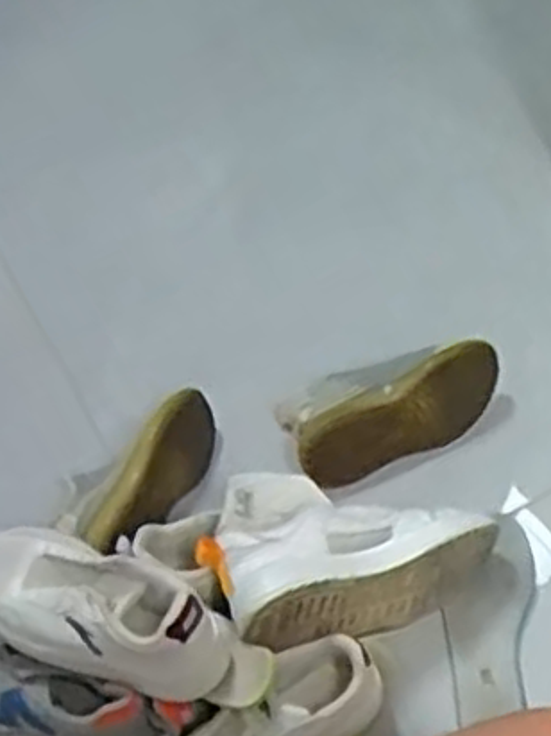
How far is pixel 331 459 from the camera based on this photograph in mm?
1168

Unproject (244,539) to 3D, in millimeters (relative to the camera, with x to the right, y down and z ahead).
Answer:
(-29, 157, 974)

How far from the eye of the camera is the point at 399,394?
3.873ft

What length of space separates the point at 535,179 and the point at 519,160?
0.133 ft

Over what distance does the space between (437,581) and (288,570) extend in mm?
185

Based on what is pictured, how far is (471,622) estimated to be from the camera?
103.4 cm

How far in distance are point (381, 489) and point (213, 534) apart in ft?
0.803

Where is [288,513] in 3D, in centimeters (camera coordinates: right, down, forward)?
(1.3, 13.8, 101.2)

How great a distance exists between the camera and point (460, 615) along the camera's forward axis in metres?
1.042

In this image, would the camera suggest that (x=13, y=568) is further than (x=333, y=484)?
No

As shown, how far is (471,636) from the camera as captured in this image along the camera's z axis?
1023 mm

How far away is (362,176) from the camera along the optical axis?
5.045ft

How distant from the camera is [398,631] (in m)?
1.029

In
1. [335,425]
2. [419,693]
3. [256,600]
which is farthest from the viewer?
[335,425]

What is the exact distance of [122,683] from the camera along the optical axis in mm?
913

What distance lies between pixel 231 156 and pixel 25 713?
825mm

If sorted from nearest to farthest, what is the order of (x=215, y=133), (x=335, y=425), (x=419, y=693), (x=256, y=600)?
1. (x=256, y=600)
2. (x=419, y=693)
3. (x=335, y=425)
4. (x=215, y=133)

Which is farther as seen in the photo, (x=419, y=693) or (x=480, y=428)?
(x=480, y=428)

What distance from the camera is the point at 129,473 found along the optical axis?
108.9 cm

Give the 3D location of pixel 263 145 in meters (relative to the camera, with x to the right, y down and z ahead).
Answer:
(-0.014, -0.301, 1.518)

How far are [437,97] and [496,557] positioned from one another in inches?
31.56

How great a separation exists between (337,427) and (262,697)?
1.193 feet

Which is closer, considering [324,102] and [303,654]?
[303,654]
